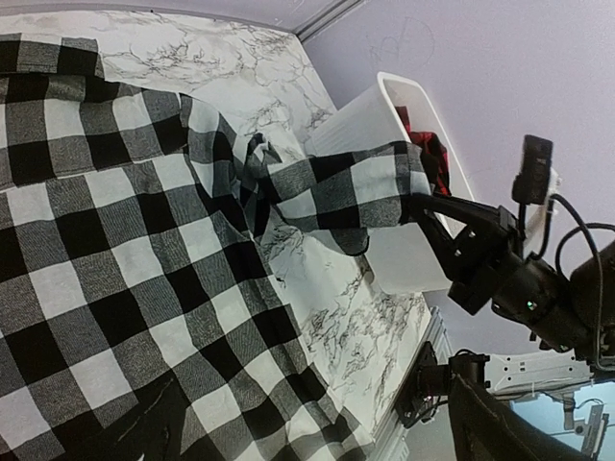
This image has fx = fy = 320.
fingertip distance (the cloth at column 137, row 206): 25.3 cm.
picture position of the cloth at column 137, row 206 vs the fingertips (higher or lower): Higher.
